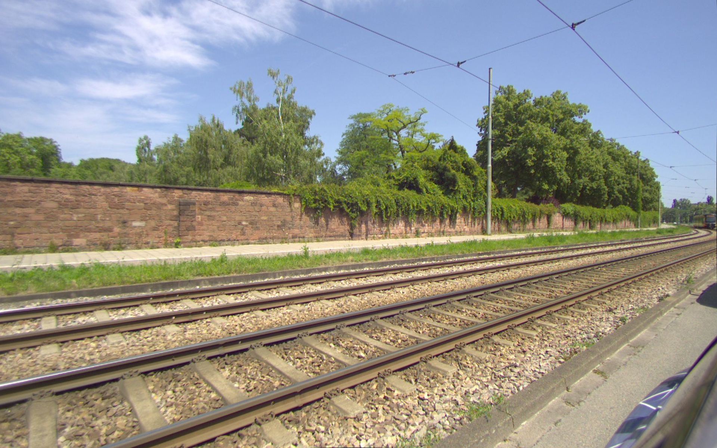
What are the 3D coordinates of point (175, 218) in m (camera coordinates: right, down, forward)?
(-6.22, -0.05, 12.94)

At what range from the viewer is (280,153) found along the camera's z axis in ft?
102

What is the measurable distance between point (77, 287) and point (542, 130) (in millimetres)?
42226

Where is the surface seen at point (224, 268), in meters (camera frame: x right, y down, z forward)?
(-2.91, 1.07, 8.34)

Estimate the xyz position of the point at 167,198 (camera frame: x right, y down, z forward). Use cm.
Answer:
(-641, -71, 1276)

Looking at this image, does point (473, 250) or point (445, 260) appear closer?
point (445, 260)

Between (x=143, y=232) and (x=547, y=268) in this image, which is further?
(x=143, y=232)

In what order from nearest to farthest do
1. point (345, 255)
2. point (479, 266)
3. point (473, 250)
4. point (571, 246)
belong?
point (345, 255), point (479, 266), point (473, 250), point (571, 246)

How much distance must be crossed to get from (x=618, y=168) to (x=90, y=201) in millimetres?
62741

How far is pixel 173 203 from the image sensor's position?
42.2 feet

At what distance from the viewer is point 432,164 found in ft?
81.3

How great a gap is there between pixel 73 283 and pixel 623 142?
7840 centimetres

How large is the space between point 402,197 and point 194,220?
11.0m

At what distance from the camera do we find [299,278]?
8.35 metres

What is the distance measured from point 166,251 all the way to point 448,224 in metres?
17.1

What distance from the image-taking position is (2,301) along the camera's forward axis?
5.80m

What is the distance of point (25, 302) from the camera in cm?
592

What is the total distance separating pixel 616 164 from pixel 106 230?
209ft

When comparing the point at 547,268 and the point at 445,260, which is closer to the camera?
the point at 547,268

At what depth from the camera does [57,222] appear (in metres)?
10.9

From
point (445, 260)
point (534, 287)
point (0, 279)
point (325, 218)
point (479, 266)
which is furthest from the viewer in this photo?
point (325, 218)

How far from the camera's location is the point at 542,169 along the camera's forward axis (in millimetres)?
40615

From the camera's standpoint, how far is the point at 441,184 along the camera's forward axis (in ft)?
80.0
